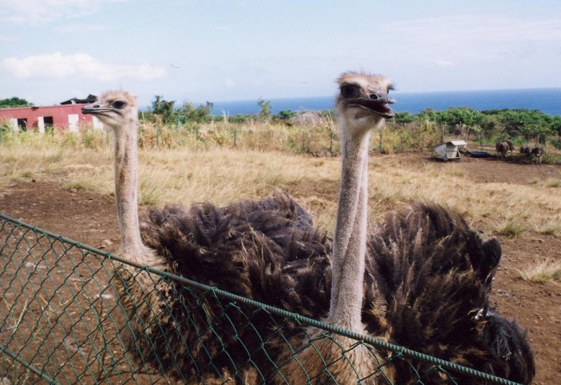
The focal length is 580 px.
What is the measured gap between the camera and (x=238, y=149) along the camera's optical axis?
34.9 feet

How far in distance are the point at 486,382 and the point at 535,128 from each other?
48.5 ft

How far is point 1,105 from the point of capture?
2117 centimetres

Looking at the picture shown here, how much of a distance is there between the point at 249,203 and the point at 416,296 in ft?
4.41

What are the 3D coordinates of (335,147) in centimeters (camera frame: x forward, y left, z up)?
(1308, -125, 103)

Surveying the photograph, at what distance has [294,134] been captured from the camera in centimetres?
1342

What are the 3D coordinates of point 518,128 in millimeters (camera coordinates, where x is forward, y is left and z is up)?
(17863, -7402, 1987)

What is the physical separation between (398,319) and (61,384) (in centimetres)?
156

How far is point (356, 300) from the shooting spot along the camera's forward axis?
1.92m

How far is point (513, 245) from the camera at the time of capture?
16.7 feet

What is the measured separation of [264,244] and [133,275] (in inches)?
23.2

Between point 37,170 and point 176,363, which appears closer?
point 176,363

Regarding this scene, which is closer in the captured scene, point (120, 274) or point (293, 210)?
point (120, 274)

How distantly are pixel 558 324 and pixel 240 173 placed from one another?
4260mm

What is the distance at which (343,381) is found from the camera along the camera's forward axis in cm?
183

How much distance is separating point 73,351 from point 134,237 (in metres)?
0.81

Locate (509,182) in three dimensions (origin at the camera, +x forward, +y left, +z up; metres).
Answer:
(9.46, -3.78, 0.16)

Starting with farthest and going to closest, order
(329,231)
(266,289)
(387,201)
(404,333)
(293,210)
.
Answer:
(387,201)
(329,231)
(293,210)
(266,289)
(404,333)

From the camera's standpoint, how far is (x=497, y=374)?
82.3 inches

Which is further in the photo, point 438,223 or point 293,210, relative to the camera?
point 293,210

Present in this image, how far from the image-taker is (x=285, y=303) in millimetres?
2289

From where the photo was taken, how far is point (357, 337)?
52.4 inches

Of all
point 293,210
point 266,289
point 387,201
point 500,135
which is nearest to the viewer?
point 266,289
